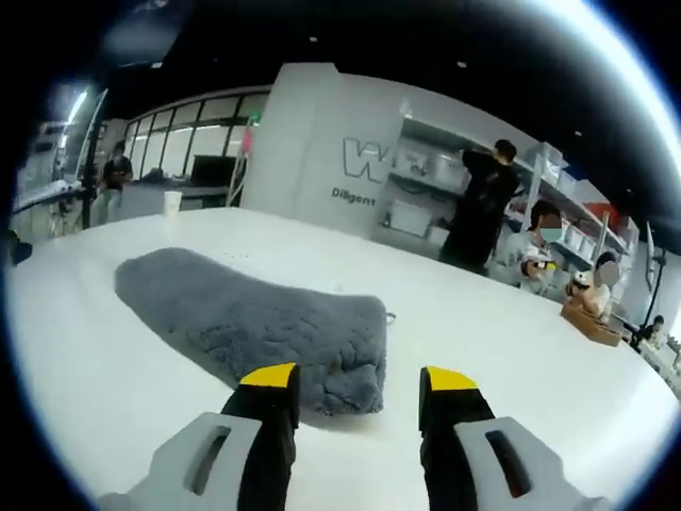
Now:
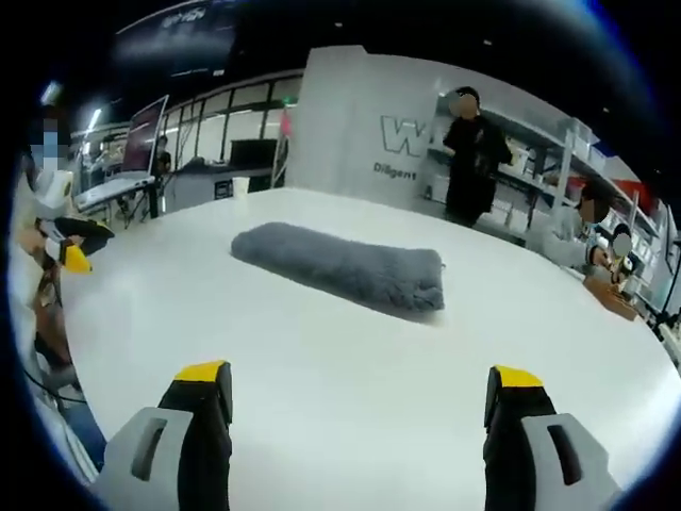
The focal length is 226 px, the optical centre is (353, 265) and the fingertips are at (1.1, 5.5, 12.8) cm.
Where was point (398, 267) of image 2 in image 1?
[314, 324]
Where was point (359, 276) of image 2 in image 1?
[235, 345]
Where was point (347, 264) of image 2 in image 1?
[228, 321]
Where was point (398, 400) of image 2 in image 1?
out of view
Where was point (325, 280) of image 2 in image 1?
[192, 345]
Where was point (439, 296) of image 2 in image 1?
[370, 390]
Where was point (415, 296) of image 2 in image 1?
[327, 390]
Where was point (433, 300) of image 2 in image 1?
[359, 401]
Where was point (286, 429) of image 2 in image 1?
out of view
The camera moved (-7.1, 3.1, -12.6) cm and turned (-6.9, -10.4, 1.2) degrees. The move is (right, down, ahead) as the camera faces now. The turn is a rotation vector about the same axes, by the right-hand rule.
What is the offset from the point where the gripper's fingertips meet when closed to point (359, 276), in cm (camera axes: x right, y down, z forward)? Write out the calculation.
Match in image 1: (235, 345)
Lens distortion: too large to triangulate
Depth by eye ~ 32.2 cm
Right of the camera = (x - centre x) * depth / focal length = (359 - 353) * 32.2 / 226 = 0.9 cm
Down from the camera = (y - centre y) * depth / focal length = (276 - 265) * 32.2 / 226 = 1.6 cm
From the fingertips = (right, down, depth) - fingertips = (0.9, 1.6, 32.2) - (1.1, 5.5, 12.8) = (-0.2, -3.9, 19.4) cm
Between the fingers? no
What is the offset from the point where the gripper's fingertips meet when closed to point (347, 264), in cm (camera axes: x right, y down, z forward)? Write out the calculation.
Match in image 1: (228, 321)
Lens distortion: too large to triangulate
Depth by eye ~ 34.2 cm
Right of the camera = (x - centre x) * depth / focal length = (347 - 353) * 34.2 / 226 = -0.9 cm
Down from the camera = (y - centre y) * depth / focal length = (264 - 265) * 34.2 / 226 = -0.2 cm
From the fingertips = (right, down, depth) - fingertips = (-0.9, -0.2, 34.2) - (1.1, 5.5, 12.8) = (-2.0, -5.7, 21.4) cm
Between the fingers? no
